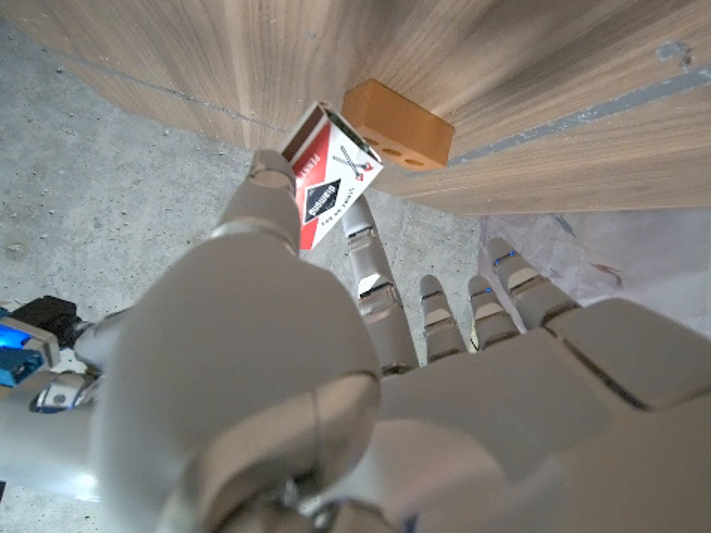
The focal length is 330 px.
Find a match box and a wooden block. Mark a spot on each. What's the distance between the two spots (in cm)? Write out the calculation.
Match box: at (326, 178), depth ≈ 13.0 cm
Wooden block: at (398, 123), depth ≈ 29.4 cm
Difference across the image ≈ 9.2 cm
Depth difference = 29.4 − 13.0 = 16.4 cm
Distance = √(difference across the image² + depth difference²) = √(9.2² + 16.4²) = 18.8 cm
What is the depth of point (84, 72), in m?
0.432
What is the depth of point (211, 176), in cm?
65.5
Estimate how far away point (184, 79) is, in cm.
37.8
